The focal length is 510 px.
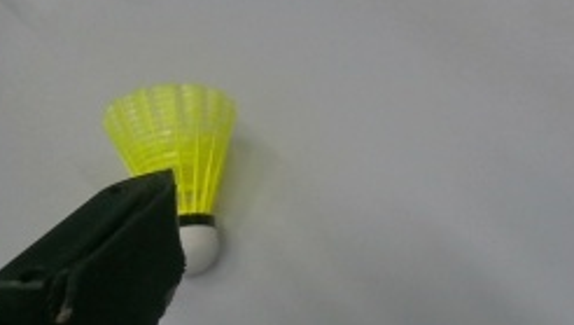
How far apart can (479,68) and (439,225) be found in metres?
0.122

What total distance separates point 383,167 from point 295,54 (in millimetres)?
103

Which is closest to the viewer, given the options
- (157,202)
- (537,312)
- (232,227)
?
(157,202)

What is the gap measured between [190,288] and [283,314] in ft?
0.149

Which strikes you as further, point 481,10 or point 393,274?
point 481,10

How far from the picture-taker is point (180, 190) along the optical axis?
23.5 centimetres

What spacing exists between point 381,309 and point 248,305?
0.061 metres

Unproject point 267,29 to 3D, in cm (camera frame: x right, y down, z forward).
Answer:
(-1.2, -9.0, 34.7)

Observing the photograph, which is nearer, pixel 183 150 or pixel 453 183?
pixel 183 150

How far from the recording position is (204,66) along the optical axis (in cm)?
32.8

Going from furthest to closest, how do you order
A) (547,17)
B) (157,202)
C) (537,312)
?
1. (547,17)
2. (537,312)
3. (157,202)

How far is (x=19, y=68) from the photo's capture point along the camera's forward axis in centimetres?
33.6

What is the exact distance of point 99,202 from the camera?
0.270 ft

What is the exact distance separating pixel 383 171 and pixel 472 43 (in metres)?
0.126

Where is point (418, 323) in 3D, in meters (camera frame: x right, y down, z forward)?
(0.060, 0.073, 0.223)

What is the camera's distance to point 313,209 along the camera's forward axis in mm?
262

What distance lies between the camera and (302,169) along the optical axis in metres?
0.278

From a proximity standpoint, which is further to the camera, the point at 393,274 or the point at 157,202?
the point at 393,274

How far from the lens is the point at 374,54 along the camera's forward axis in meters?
0.329

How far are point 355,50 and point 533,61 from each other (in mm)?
117

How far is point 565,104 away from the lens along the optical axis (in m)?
0.293

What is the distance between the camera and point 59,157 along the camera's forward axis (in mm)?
292

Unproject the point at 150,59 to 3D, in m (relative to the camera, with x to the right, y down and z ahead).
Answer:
(-0.085, -0.065, 0.335)
